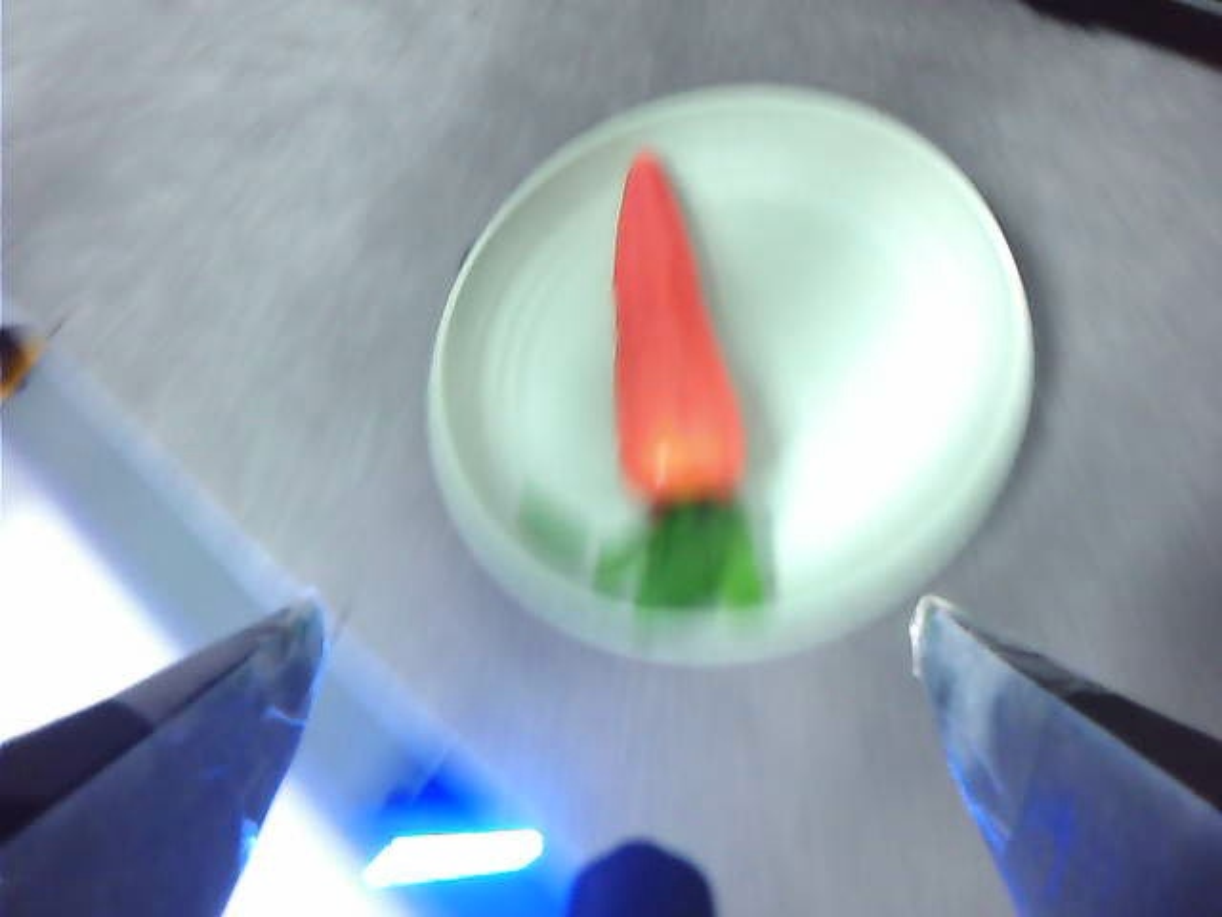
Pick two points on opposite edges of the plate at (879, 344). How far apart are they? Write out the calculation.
Real span ≈ 21.1 cm
Opposite edges: (451, 515), (1003, 239)
Apparent span = √((1003 − 451)² + (515 − 239)²) = 617 px
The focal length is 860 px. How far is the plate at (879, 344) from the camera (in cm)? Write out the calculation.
Distance = focal length × real span / apparent span = 860 × 21.1 / 617 = 29.4 cm
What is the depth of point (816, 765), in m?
0.268
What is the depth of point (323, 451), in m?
0.348
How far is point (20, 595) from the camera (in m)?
0.380
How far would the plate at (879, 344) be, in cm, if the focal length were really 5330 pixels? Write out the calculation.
Distance = focal length × real span / apparent span = 5330 × 21.1 / 617 = 182.3 cm
